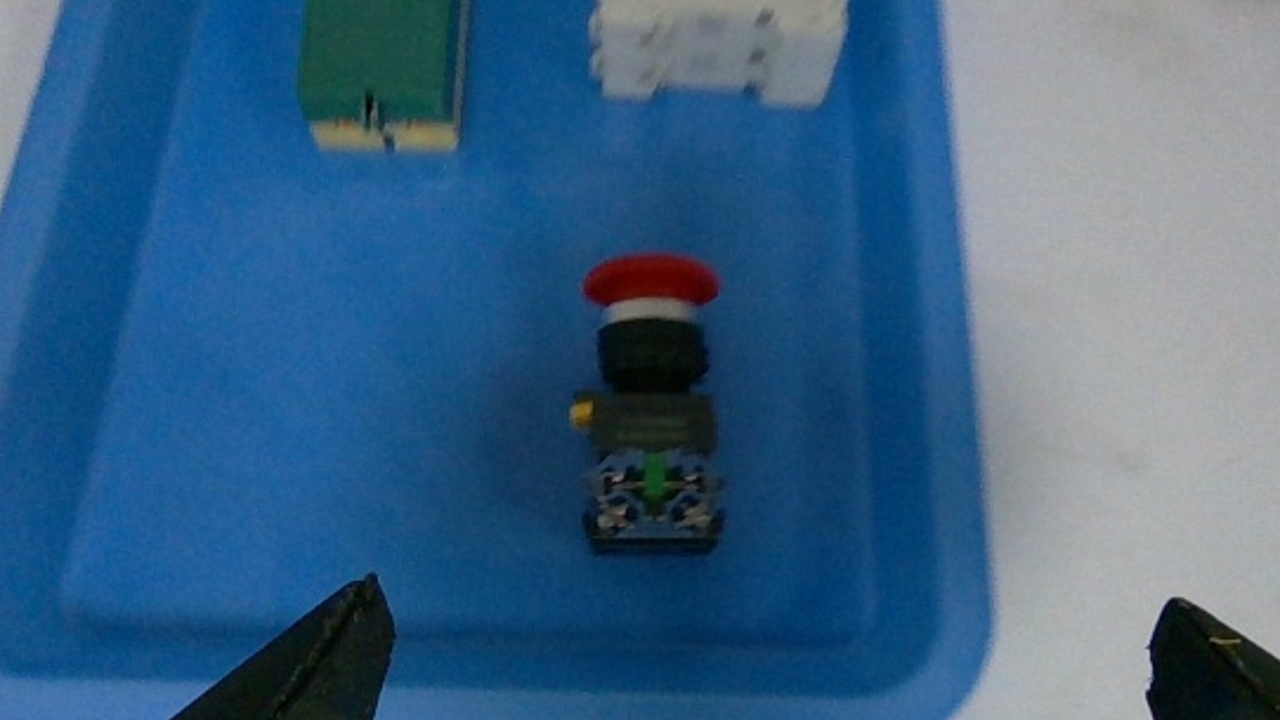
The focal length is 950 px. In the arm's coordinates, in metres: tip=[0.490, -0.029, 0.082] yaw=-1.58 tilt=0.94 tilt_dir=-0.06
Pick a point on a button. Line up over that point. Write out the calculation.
Button: pixel (652, 414)
Spot straight below the gripper: (659, 704)
Offset right in the image ~ -0.004 m
Offset up in the image ~ 0.070 m
Image right, in the arm's axes = (cos(yaw), sin(yaw)) = (cos(-1.58), sin(-1.58)) = (-0.009, -1.000)
Image up, in the arm's axes = (-sin(yaw), cos(yaw)) = (1.000, -0.009)
Move = offset right * image right + offset up * image up = -0.004 * (-0.009, -1.000) + 0.070 * (1.000, -0.009) = (0.070, 0.003) m
Goal = tip + move = (0.490, -0.029) + (0.070, 0.003) = (0.560, -0.026) m
Length of the move = sqrt(0.070**2 + 0.003**2) = 0.070 m
Lined up before the move (within 0.02 m)? 0.070 >= 0.02, so no
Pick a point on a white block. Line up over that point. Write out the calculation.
White block: pixel (719, 10)
Spot straight below the gripper: (659, 704)
Offset right in the image ~ 0.013 m
Offset up in the image ~ 0.195 m
Image right, in the arm's axes = (cos(yaw), sin(yaw)) = (cos(-1.58), sin(-1.58)) = (-0.009, -1.000)
Image up, in the arm's axes = (-sin(yaw), cos(yaw)) = (1.000, -0.009)
Move = offset right * image right + offset up * image up = 0.013 * (-0.009, -1.000) + 0.195 * (1.000, -0.009) = (0.195, -0.015) m
Goal = tip + move = (0.490, -0.029) + (0.195, -0.015) = (0.685, -0.044) m
Length of the move = sqrt(0.195**2 + (-0.015)**2) = 0.196 m
Lined up before the move (within 0.02 m)? 0.196 >= 0.02, so no
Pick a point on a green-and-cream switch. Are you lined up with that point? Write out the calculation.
Green-and-cream switch: pixel (390, 3)
Spot straight below the gripper: (659, 704)
Offset right in the image ~ -0.085 m
Offset up in the image ~ 0.196 m
Image right, in the arm's axes = (cos(yaw), sin(yaw)) = (cos(-1.58), sin(-1.58)) = (-0.009, -1.000)
Image up, in the arm's axes = (-sin(yaw), cos(yaw)) = (1.000, -0.009)
Move = offset right * image right + offset up * image up = -0.085 * (-0.009, -1.000) + 0.196 * (1.000, -0.009) = (0.197, 0.083) m
Goal = tip + move = (0.490, -0.029) + (0.197, 0.083) = (0.687, 0.054) m
Length of the move = sqrt(0.197**2 + 0.083**2) = 0.214 m
Lined up (within 0.02 m)? 0.214 >= 0.02, so no
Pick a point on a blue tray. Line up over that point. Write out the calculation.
Blue tray: pixel (201, 404)
Spot straight below the gripper: (659, 704)
Offset right in the image ~ -0.130 m
Offset up in the image ~ 0.082 m
Image right, in the arm's axes = (cos(yaw), sin(yaw)) = (cos(-1.58), sin(-1.58)) = (-0.009, -1.000)
Image up, in the arm's axes = (-sin(yaw), cos(yaw)) = (1.000, -0.009)
Move = offset right * image right + offset up * image up = -0.130 * (-0.009, -1.000) + 0.082 * (1.000, -0.009) = (0.083, 0.129) m
Goal = tip + move = (0.490, -0.029) + (0.083, 0.129) = (0.573, 0.100) m
Length of the move = sqrt(0.083**2 + 0.129**2) = 0.153 m
Lined up before the move (within 0.02 m)? 0.153 >= 0.02, so no
